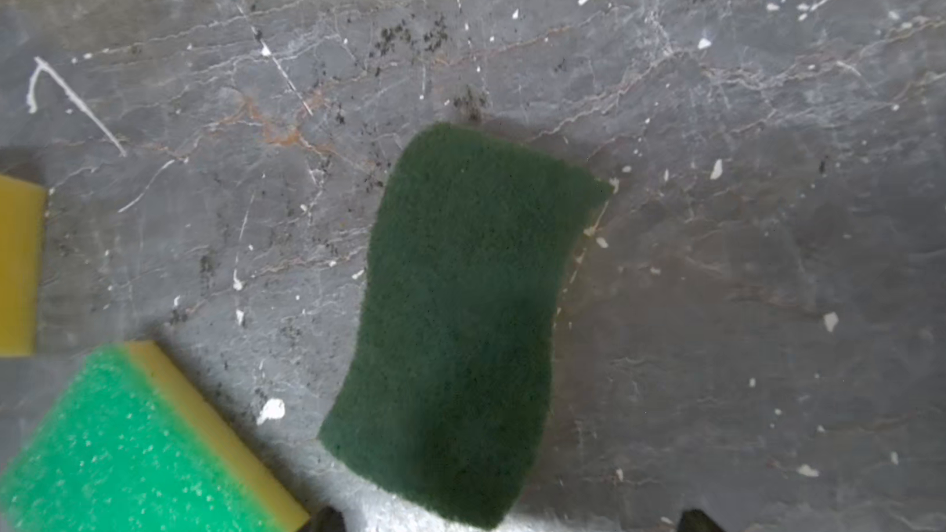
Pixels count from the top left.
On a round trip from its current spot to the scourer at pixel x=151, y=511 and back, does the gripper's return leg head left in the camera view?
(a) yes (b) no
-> (b) no
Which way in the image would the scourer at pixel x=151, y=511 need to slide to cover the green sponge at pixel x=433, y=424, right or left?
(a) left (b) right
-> (b) right
